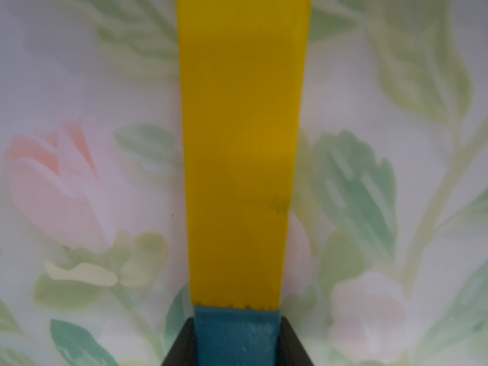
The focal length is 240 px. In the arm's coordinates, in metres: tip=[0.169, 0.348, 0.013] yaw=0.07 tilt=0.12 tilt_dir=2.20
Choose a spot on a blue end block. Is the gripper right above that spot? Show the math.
Blue end block: pixel (235, 339)
Going straight down, the gripper lands at: (238, 320)
Error right in the picture ≈ -0.001 m
Error up in the picture ≈ 0.007 m, after correcting for the viewing angle (in raw pixels, the point is below the landing spot)
Picture right, in the arm's axes = (cos(yaw), sin(yaw)) = (cos(0.07), sin(0.07)) = (0.998, 0.070)
Picture up, in the arm's axes = (-sin(yaw), cos(yaw)) = (-0.070, 0.998)
Move = error right × picture right + error up × picture up = -0.001 × (0.998, 0.070) + 0.007 × (-0.070, 0.998) = (-0.001, 0.007) m
Target = tip + move = (0.169, 0.348) + (-0.001, 0.007) = (0.168, 0.355) m
Length of the move = √((-0.001)² + 0.007²) = 0.007 m
Lined up (within 0.02 m)? 0.007 < 0.02, so yes
